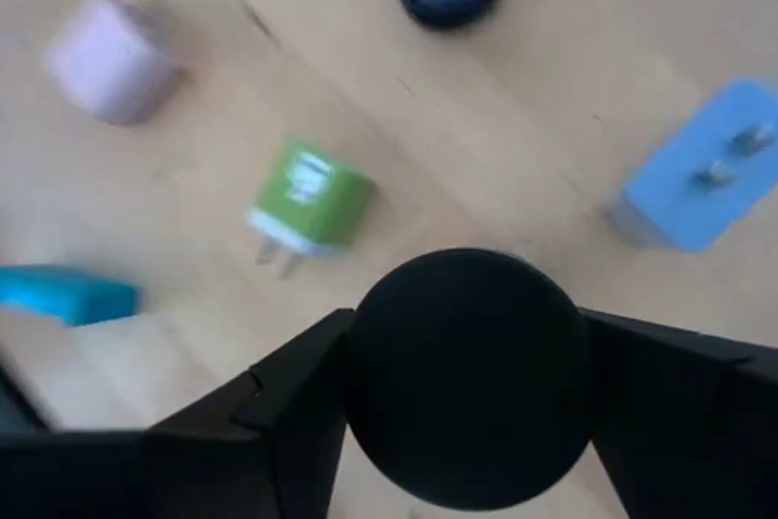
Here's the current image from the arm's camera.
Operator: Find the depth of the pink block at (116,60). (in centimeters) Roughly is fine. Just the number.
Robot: 21
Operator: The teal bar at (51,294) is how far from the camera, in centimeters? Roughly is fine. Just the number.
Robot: 21
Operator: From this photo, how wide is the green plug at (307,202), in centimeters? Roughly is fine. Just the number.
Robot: 4
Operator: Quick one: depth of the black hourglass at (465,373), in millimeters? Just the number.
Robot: 80
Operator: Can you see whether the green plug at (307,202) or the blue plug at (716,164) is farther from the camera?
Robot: green plug
